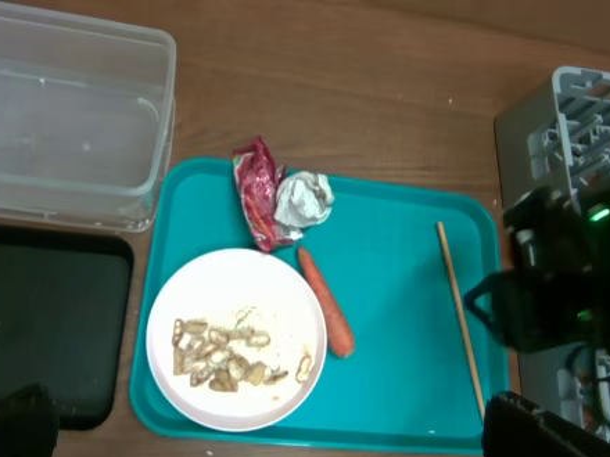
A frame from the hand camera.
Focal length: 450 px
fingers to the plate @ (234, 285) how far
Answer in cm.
About 39.8 cm
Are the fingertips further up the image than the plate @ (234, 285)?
No
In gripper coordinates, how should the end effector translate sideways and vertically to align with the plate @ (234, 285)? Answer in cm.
4.1 cm left; 17.8 cm down
